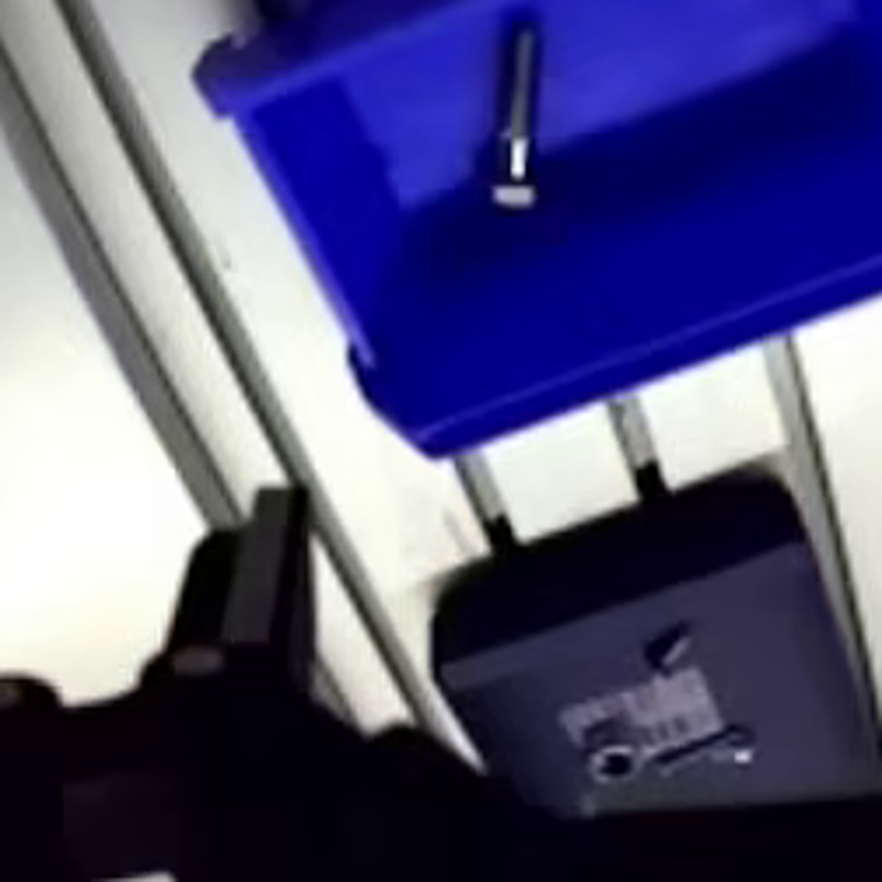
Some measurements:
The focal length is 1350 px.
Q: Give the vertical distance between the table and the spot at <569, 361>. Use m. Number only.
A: 0.06
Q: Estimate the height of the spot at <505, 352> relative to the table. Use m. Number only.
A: 0.05
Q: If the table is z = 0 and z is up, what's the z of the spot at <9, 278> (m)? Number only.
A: 0.00
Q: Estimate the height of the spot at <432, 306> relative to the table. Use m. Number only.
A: 0.02
